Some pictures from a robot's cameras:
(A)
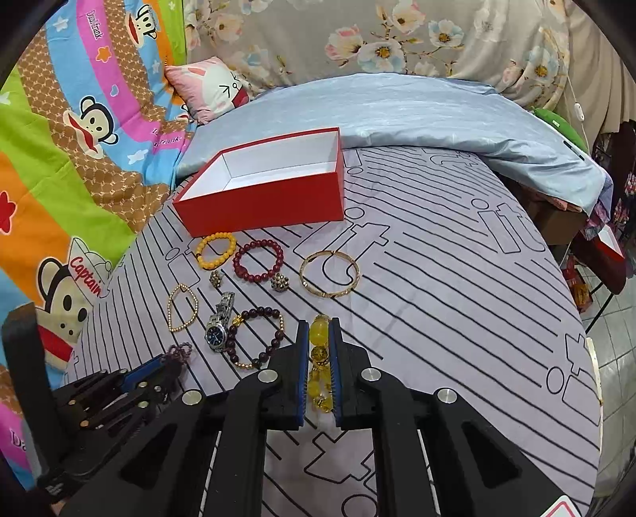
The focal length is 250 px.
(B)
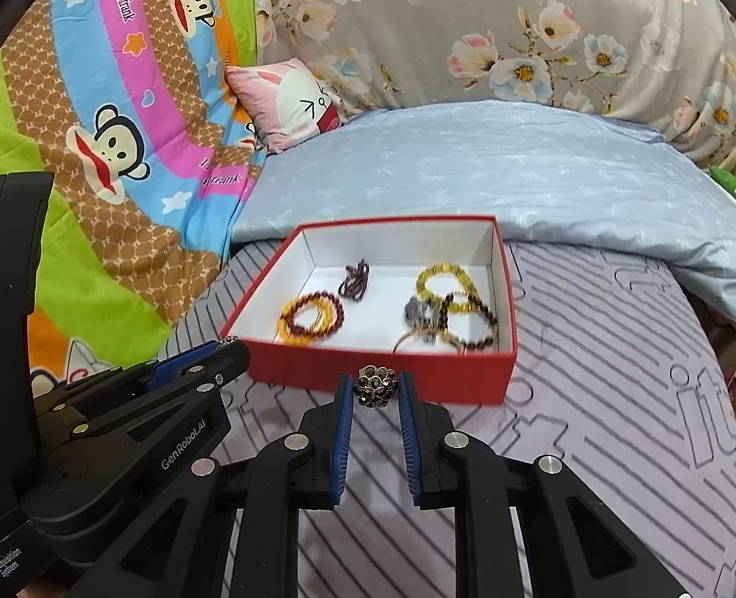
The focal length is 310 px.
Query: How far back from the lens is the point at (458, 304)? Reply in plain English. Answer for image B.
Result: That's 28.8 centimeters.
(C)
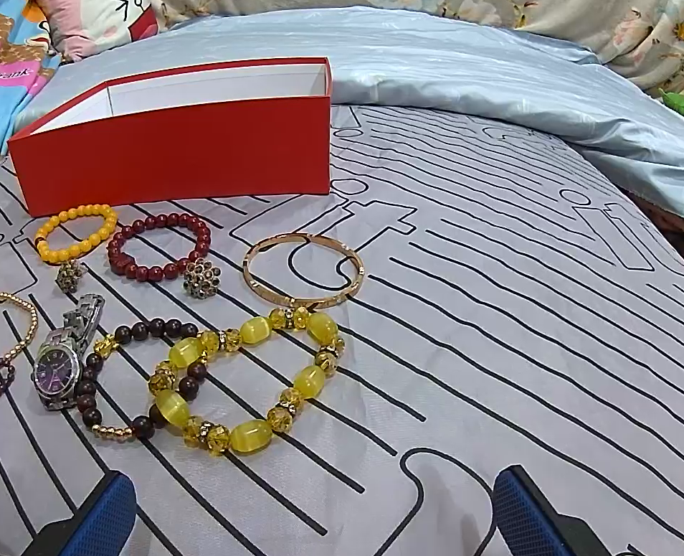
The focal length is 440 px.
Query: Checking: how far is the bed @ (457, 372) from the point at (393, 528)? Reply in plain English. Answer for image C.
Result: It comes to 7.1 centimeters.
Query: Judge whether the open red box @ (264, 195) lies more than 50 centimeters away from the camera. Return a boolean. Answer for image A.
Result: false
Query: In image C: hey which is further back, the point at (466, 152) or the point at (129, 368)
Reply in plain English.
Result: Looks like the point at (466, 152).
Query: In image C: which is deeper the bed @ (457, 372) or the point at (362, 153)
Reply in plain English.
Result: The point at (362, 153) is the farther one.
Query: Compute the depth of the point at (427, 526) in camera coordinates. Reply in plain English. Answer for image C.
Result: Close to 12.0 centimeters.
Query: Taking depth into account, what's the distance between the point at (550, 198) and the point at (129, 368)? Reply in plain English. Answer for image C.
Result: Roughly 29.5 centimeters.
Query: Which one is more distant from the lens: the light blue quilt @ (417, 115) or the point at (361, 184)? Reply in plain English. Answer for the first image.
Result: The light blue quilt @ (417, 115) is deeper.
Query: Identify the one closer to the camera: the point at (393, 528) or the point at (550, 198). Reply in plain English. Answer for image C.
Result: The point at (393, 528) is in front.
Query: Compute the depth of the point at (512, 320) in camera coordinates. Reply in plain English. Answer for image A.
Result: It's roughly 16.9 centimeters from the lens.
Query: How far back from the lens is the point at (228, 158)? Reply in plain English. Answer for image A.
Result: 41.5 centimeters or so.
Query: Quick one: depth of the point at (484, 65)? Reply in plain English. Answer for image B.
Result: About 74.8 centimeters.
